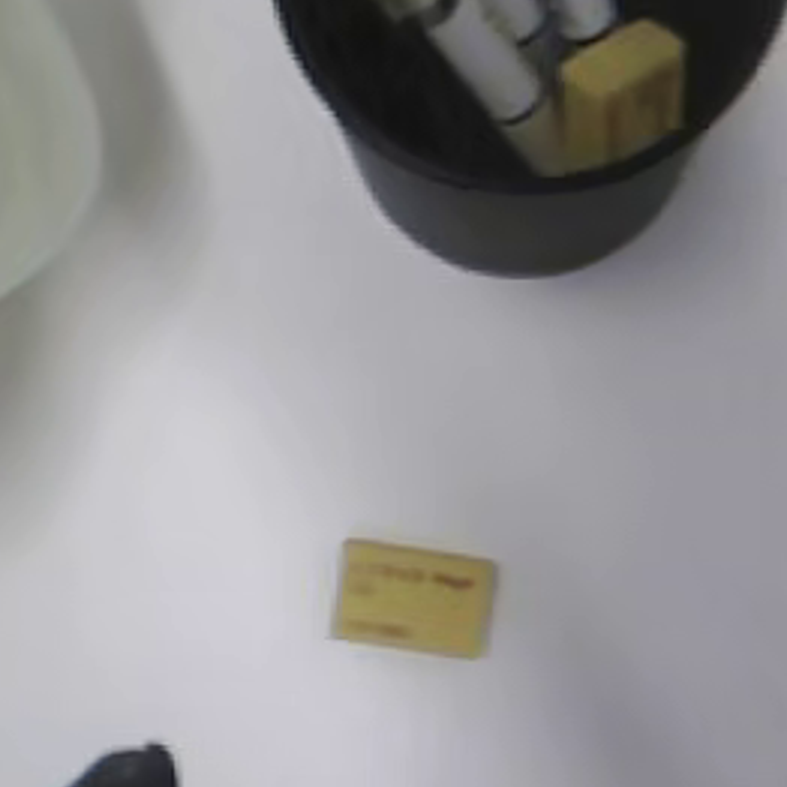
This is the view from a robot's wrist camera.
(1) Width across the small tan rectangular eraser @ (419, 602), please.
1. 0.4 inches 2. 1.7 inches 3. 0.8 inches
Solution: 3
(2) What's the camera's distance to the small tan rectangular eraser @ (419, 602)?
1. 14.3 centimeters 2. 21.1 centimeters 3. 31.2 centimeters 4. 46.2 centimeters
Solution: 3
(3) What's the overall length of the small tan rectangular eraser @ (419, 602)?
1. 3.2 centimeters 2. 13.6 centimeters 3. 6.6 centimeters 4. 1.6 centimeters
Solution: 1
